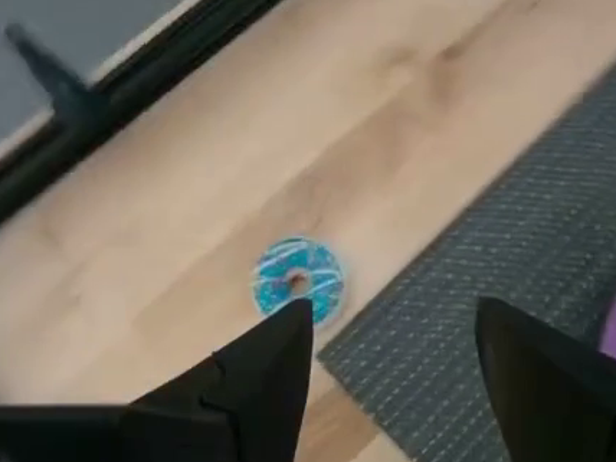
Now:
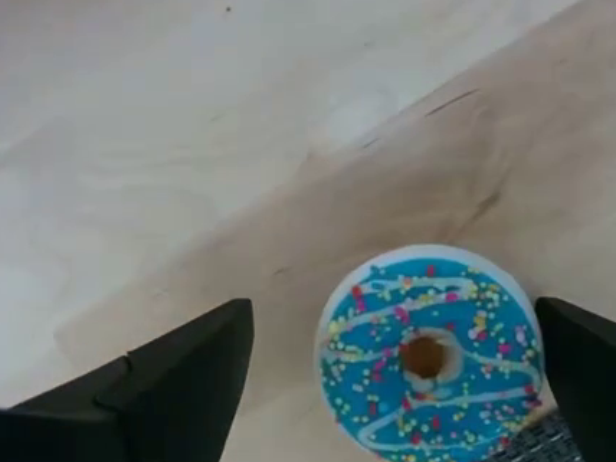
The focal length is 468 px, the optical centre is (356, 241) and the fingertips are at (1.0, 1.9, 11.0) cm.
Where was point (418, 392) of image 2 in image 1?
[295, 293]
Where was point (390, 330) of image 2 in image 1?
[279, 267]
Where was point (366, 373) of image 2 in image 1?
[270, 286]
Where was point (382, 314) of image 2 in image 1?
[274, 261]
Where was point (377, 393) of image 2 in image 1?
[276, 294]
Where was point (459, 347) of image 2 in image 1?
[309, 272]
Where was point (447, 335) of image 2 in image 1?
[302, 266]
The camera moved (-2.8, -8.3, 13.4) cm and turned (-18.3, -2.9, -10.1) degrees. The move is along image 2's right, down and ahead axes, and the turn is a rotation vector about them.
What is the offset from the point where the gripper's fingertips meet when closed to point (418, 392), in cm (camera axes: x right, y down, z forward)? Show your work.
Same point in image 1: (295, 293)
Lens distortion: small
Corrected for the turn = (295, 293) rotated by (18.3, 2.9, 10.1) degrees = (323, 133)
Shift in y = 133 − 392 = -259 px
Pixels from centre = 133 − 241 = -108 px
Depth = (focal length × move down − pixels from centre × move ahead) ÷ shift = (468 × (-8.3) − (-108) × 13.4) ÷ (-259) = (-3884.4 − (-1447.2)) ÷ (-259) = -2437.2 ÷ (-259) = 9.4 cm
Right of the camera = (x − centre x) × depth ÷ focal length = (418 − 356) × 9.4 ÷ 468 = 1.2 cm
Down from the camera = (y − centre y) × depth ÷ focal length = (392 − 241) × 9.4 ÷ 468 = 3.0 cm
From the fingertips = (right, down, depth) − fingertips = (1.2, 3.0, 9.4) − (1.0, 1.9, 11.0) = (0.2, 1.1, -1.6) cm
Is that point where the fingertips would close? yes
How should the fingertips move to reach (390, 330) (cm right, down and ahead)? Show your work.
Same point in image 1: (279, 267)
Lens distortion: small
Corrected for the turn = (279, 267) rotated by (18.3, 2.9, 10.1) degrees = (311, 103)
Shift in y = 103 − 330 = -227 px
Pixels from centre = 103 − 241 = -138 px
Depth = (focal length × move down − pixels from centre × move ahead) ÷ shift = (468 × (-8.3) − (-138) × 13.4) ÷ (-227) = (-3884.4 − (-1849.2)) ÷ (-227) = -2035.2 ÷ (-227) = 9.0 cm
Right of the camera = (x − centre x) × depth ÷ focal length = (390 − 356) × 9.0 ÷ 468 = 0.7 cm
Down from the camera = (y − centre y) × depth ÷ focal length = (330 − 241) × 9.0 ÷ 468 = 1.7 cm
From the fingertips = (right, down, depth) − fingertips = (0.7, 1.7, 9.0) − (1.0, 1.9, 11.0) = (-0.3, -0.2, -2.0) cm
Is that point where the fingertips would close? yes
